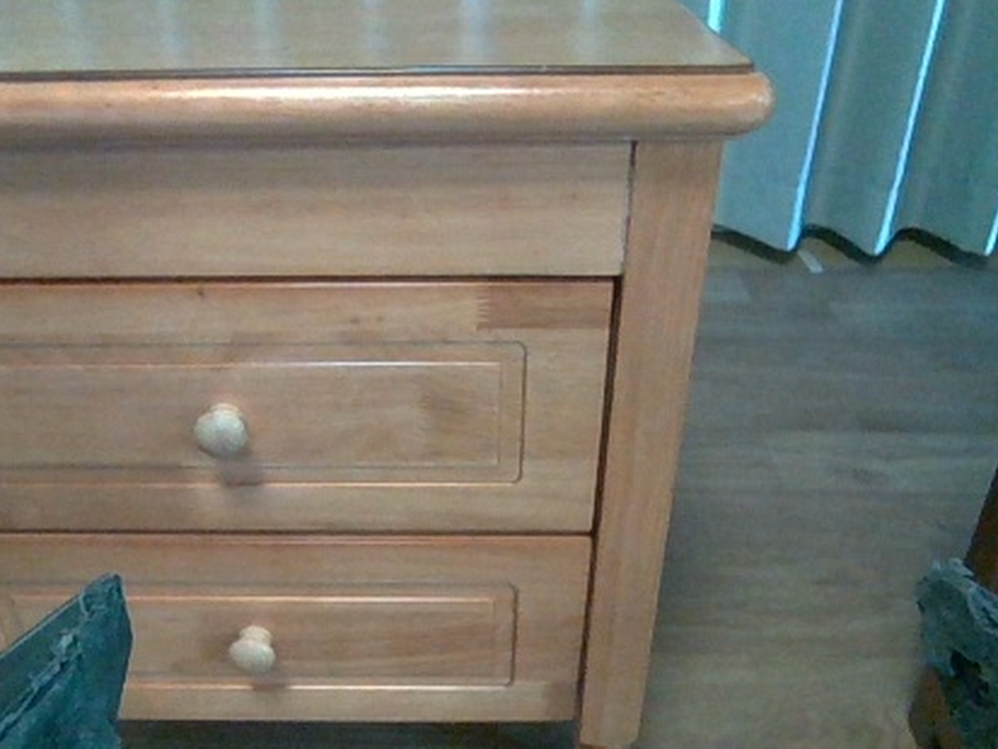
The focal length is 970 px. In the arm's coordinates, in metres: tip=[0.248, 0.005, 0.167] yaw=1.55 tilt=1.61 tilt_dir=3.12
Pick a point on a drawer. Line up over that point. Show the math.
Drawer: pixel (20, 407)
Spot straight below the gripper: below the image
Gap right in the image: about -0.217 m
Gap up in the image: about 0.335 m
Image right, in the arm's axes = (cos(yaw), sin(yaw)) = (cos(1.55), sin(1.55)) = (0.021, 1.000)
Image up, in the arm's axes = (-sin(yaw), cos(yaw)) = (-1.000, 0.021)
Move = gap right * image right + gap up * image up = -0.217 * (0.021, 1.000) + 0.335 * (-1.000, 0.021) = (-0.340, -0.210) m
Goal = tip + move = (0.248, 0.005) + (-0.340, -0.210) = (-0.092, -0.205) m
Distance to move = sqrt((-0.340)^2 + (-0.210)^2) = 0.400 m
Lined up already (within 0.02 m)? 0.400 >= 0.02, so no
